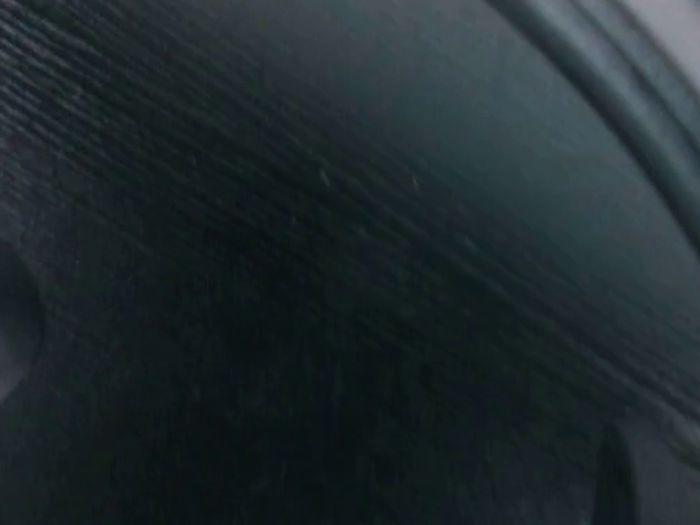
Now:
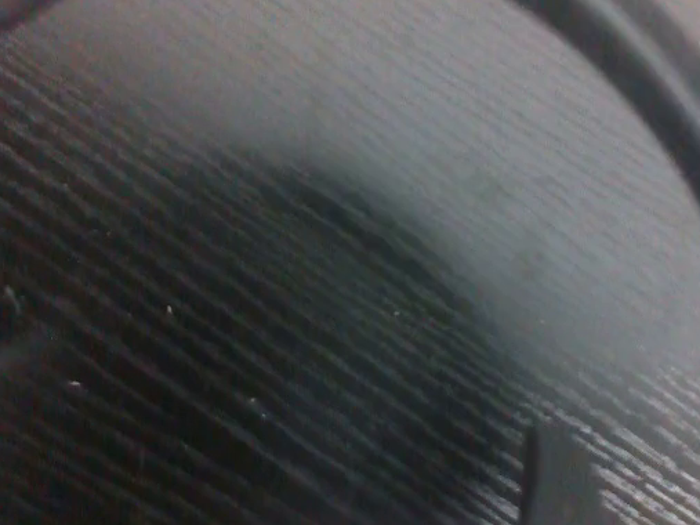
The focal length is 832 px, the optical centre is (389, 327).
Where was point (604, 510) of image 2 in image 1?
on the gripper
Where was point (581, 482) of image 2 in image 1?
on the gripper
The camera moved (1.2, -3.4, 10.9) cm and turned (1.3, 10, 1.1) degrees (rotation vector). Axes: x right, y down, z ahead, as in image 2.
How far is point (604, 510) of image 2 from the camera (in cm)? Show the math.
In image 1: it moves with the camera, so can't triangulate
Estimated depth ≈ 8.9 cm
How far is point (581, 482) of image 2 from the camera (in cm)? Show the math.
In image 1: it moves with the camera, so can't triangulate
Estimated depth ≈ 9.5 cm
